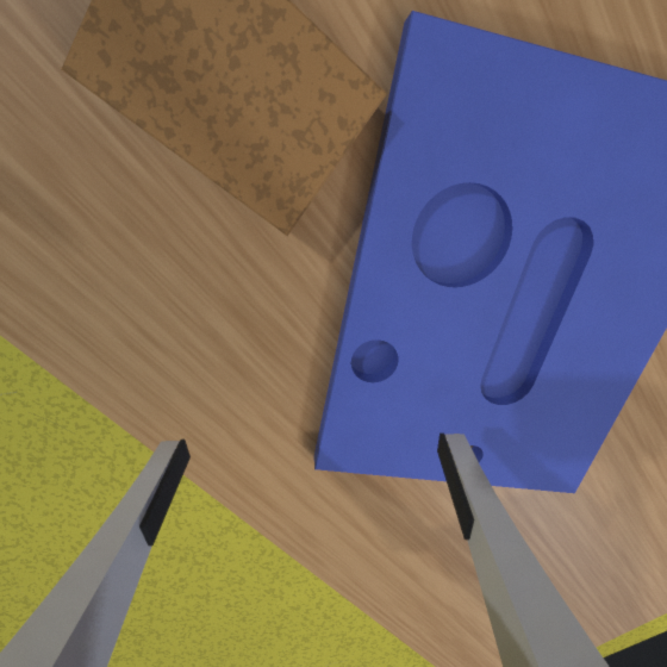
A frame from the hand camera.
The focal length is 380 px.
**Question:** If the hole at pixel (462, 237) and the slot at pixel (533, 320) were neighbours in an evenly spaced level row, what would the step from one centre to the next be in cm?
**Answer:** Approximately 5 centimeters.

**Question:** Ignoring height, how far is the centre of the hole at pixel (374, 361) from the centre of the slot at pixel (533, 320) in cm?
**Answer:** Approximately 7 centimeters.

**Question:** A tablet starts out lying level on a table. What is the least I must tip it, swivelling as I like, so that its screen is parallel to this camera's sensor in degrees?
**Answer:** Approximately 23 deg.

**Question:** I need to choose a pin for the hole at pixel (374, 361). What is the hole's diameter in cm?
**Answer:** Approximately 2 centimeters.

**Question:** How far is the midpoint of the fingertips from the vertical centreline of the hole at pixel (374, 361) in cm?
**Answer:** Approximately 3 centimeters.

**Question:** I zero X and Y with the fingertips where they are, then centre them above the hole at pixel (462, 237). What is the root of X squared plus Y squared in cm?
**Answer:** Approximately 8 centimeters.

